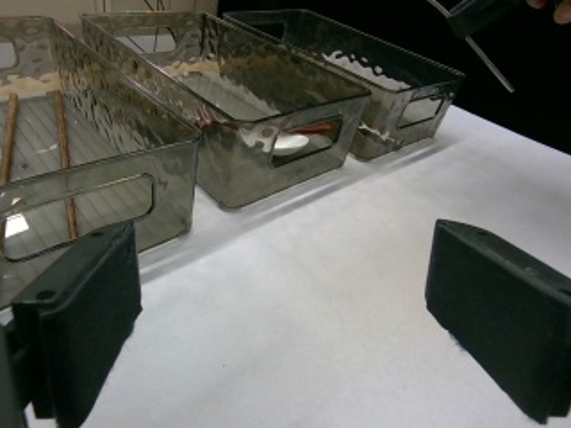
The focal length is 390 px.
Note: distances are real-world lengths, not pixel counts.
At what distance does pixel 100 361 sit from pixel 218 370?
0.444ft

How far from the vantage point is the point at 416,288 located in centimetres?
27.8

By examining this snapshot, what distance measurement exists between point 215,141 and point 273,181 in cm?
6.3

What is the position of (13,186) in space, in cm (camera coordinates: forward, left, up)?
(16.1, 12.1, 1.2)

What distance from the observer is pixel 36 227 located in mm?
242

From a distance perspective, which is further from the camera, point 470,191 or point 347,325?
point 470,191

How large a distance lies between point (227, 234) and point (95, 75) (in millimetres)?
178

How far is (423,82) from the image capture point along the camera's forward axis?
480mm

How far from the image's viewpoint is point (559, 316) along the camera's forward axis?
0.069 m

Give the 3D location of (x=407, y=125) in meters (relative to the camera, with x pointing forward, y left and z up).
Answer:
(0.421, -0.128, 0.094)

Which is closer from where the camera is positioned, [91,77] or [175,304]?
[175,304]

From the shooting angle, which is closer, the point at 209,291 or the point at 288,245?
the point at 209,291

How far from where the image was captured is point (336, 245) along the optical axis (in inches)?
11.65

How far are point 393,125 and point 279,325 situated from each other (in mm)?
255

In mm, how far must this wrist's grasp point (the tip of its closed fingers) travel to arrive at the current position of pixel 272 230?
179

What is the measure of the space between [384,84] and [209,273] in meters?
0.386

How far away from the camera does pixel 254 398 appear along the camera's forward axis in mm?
191

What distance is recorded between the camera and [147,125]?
272 mm

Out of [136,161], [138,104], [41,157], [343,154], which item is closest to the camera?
[136,161]

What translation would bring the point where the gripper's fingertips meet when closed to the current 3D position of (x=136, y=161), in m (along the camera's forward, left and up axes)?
(0.087, 0.080, 0.036)

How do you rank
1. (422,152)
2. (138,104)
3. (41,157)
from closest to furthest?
(138,104), (41,157), (422,152)

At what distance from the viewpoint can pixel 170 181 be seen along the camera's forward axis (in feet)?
0.748

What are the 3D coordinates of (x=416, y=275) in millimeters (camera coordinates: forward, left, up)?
(288, -94, -44)

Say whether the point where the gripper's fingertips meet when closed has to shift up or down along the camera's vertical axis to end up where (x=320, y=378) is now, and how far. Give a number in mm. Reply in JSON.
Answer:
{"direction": "down", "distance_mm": 80}

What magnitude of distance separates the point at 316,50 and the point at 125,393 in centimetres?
53.4

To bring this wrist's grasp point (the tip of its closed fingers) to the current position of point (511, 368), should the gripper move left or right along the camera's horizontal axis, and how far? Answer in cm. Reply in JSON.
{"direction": "right", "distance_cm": 4.4}

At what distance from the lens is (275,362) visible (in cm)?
20.9
